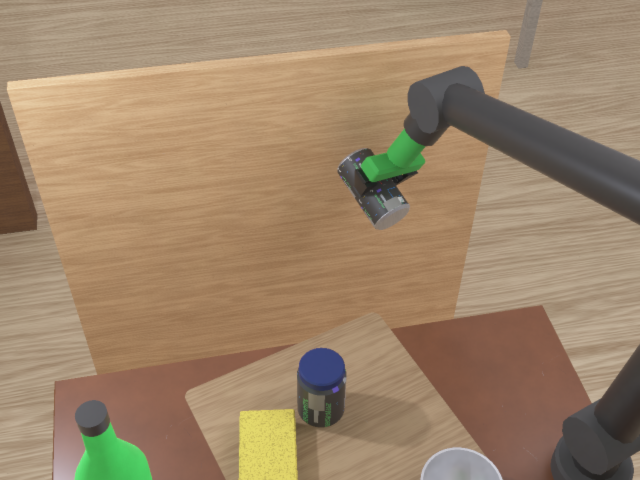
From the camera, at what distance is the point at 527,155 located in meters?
0.957

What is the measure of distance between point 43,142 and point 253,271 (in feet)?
1.530

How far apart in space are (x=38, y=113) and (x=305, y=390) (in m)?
0.564

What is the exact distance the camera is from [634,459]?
5.982ft

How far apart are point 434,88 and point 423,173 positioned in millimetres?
335

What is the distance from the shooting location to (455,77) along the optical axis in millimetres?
1144

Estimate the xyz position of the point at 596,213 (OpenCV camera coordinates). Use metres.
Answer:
(0.796, -0.076, 2.370)

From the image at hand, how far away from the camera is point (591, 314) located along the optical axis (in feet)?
6.921

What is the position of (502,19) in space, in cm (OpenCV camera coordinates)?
(68.7, -83.0, 309.9)

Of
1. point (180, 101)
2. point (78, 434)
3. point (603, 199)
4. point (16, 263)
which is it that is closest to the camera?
point (603, 199)

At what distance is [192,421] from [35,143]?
48.3 centimetres

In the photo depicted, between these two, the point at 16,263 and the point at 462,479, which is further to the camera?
the point at 16,263

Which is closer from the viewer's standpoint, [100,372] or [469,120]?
[469,120]

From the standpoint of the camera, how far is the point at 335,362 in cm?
106.6

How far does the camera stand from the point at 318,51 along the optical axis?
1.242 m

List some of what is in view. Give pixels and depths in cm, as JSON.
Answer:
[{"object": "can", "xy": [379, 197], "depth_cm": 128.2}]

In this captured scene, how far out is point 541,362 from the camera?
1195mm

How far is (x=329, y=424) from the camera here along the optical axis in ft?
3.632
